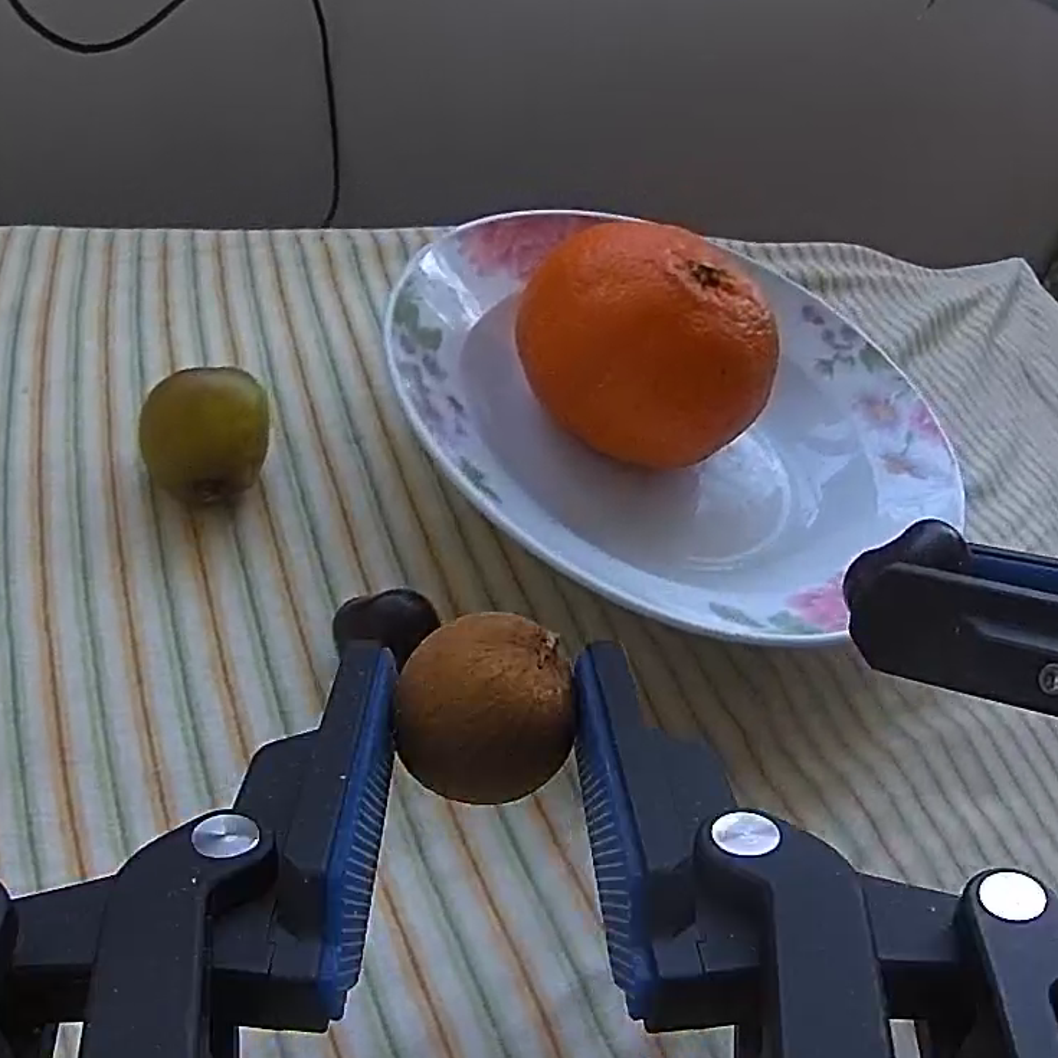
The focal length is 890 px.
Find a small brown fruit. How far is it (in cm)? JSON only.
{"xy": [490, 681], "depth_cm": 10.7}
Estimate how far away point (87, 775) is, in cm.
15.3
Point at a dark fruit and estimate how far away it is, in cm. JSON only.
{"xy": [395, 616], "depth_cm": 17.7}
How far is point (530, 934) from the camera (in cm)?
14.9
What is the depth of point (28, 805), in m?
0.144
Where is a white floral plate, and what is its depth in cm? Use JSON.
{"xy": [737, 546], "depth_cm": 23.8}
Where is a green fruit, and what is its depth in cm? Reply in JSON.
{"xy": [202, 428], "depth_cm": 19.8}
